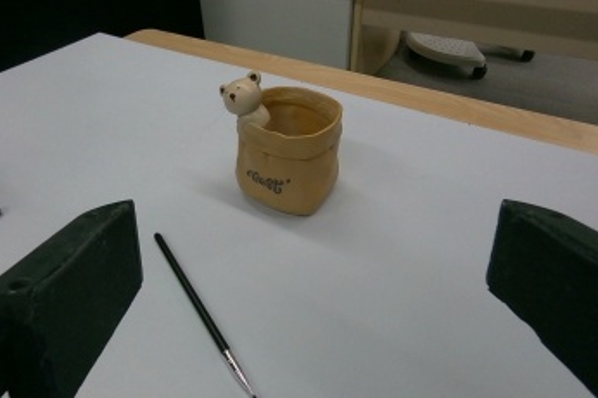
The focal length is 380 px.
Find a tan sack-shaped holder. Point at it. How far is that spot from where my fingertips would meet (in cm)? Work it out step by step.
Where the fingertips would meet: at (308, 212), depth ≈ 11.2 cm
Tan sack-shaped holder: at (289, 149), depth ≈ 25.6 cm
Forward = object depth - fingertip depth = 25.6 - 11.2 = 14.4 cm
Right of the fingertips ≈ -0.2 cm
Down from the fingertips ≈ -3.4 cm
Straight-line distance = sqrt(forward^2 + right^2 + down^2) = sqrt(14.4^2 + (-0.2)^2 + (-3.4)^2) = 14.8 cm
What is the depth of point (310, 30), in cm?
152.2
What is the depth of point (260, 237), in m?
0.29
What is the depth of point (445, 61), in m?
1.75
